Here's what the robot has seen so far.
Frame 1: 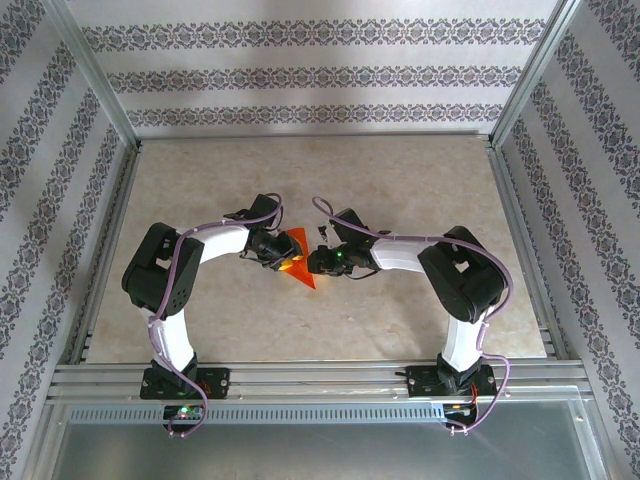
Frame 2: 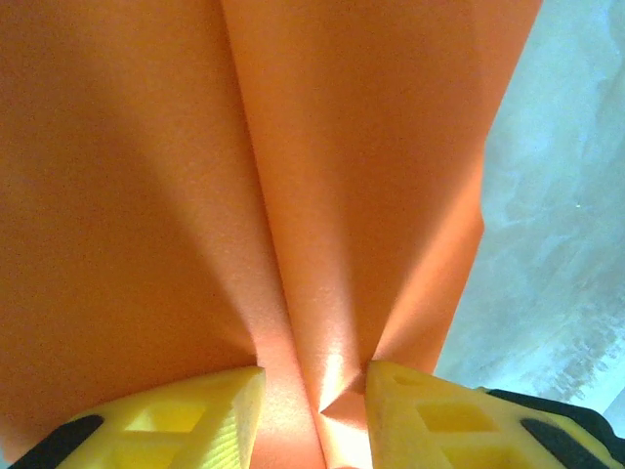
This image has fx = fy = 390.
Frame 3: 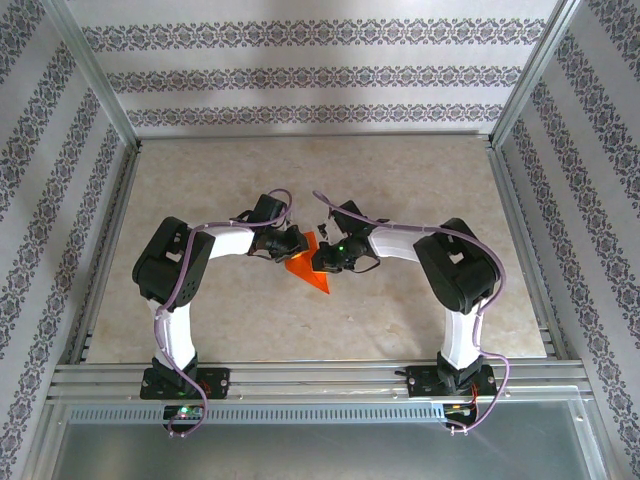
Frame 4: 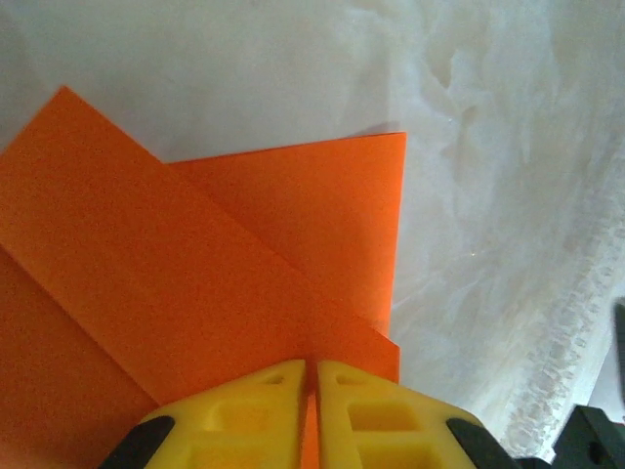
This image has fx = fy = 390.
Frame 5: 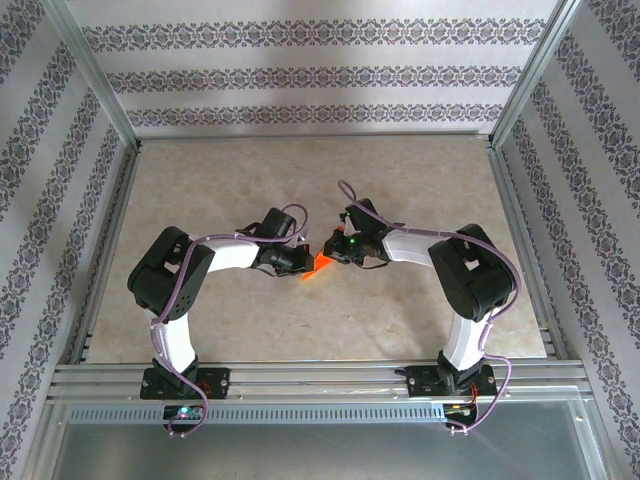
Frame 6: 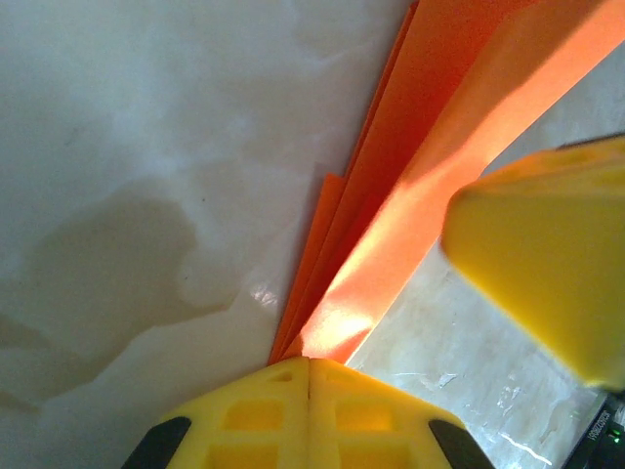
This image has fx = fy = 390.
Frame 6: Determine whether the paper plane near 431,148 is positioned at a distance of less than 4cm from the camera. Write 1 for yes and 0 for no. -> 0
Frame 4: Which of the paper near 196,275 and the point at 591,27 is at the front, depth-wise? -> The paper near 196,275.
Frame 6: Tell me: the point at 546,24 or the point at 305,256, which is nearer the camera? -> The point at 305,256.
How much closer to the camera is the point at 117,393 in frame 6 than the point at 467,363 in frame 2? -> 9.3cm.
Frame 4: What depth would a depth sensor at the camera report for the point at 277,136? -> 7.0cm.
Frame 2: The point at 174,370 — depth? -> 7.5cm.
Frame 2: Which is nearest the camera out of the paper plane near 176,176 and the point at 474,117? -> The paper plane near 176,176.
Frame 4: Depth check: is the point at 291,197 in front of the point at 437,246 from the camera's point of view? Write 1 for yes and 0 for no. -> 1
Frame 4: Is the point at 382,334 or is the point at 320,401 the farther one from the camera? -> The point at 382,334.
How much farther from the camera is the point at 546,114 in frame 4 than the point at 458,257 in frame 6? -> 6.7cm.
